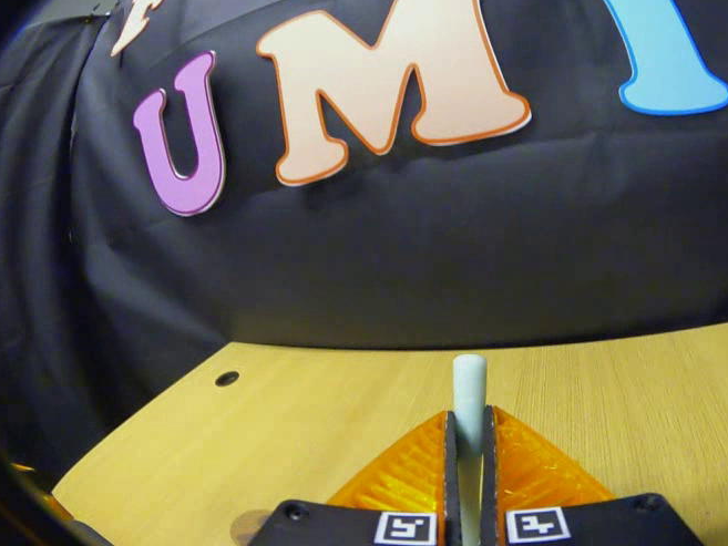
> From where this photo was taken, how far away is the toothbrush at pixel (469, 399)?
0.131 metres.
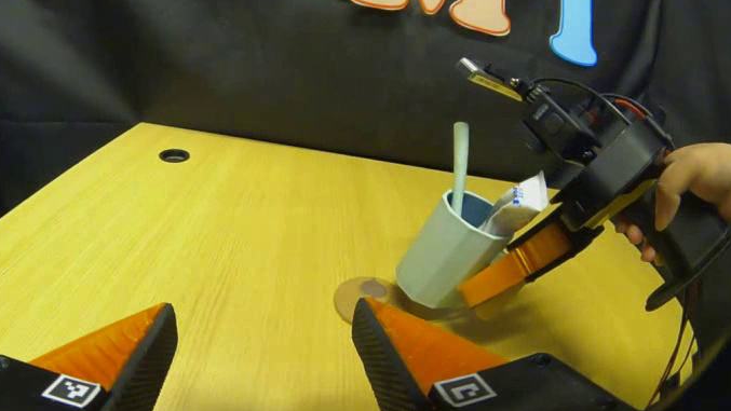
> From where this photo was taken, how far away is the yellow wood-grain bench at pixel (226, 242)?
0.358 metres.
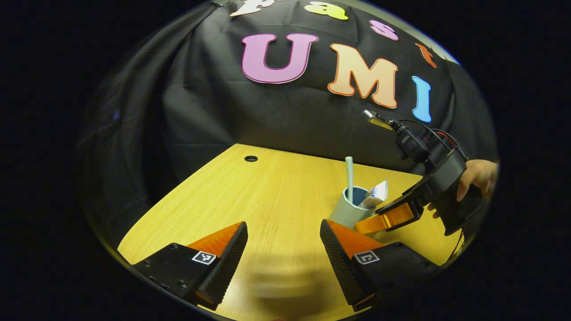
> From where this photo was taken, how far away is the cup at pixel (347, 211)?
0.230 metres.
